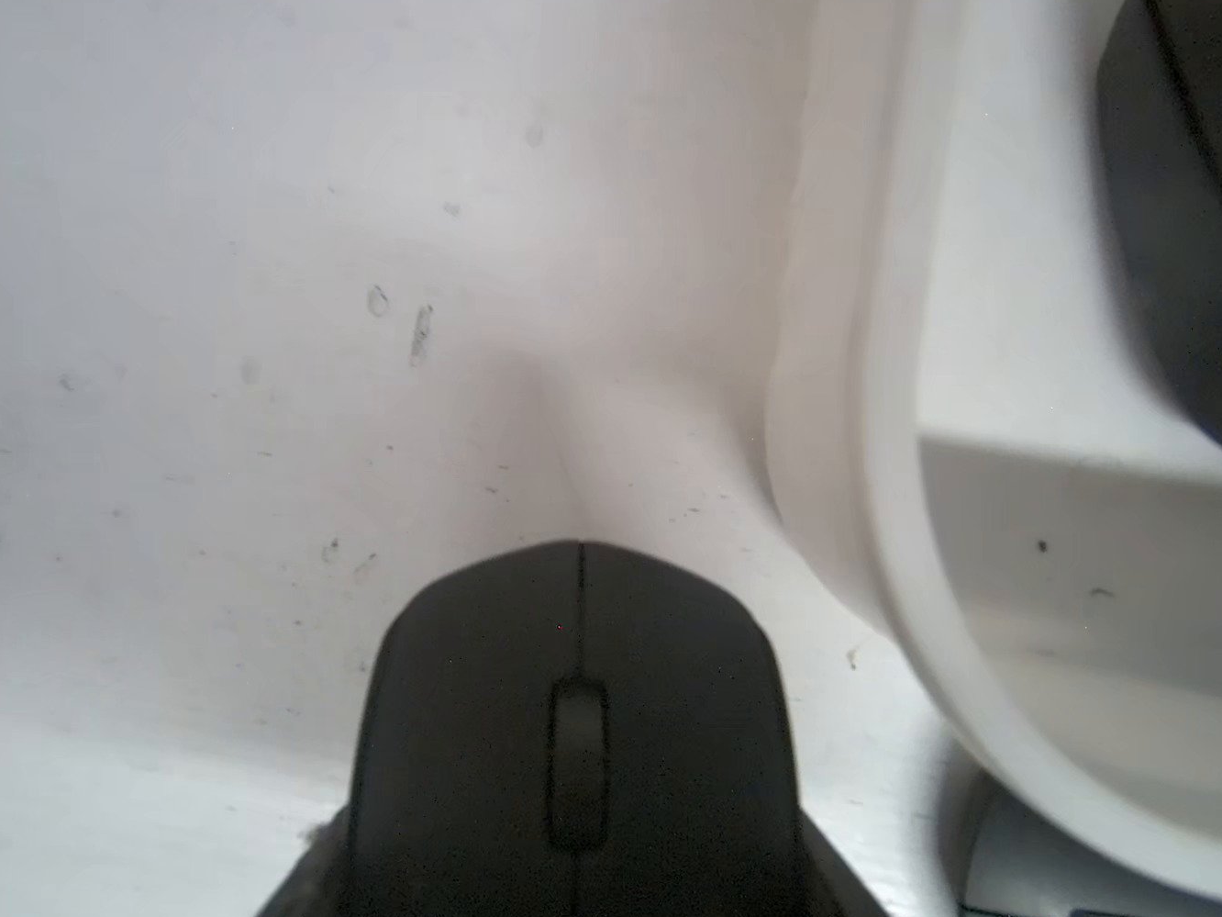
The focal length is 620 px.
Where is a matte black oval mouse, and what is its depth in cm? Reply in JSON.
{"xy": [576, 708], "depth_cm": 7.4}
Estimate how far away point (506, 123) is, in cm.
12.6
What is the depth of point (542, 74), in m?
0.126
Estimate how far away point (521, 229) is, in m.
0.126
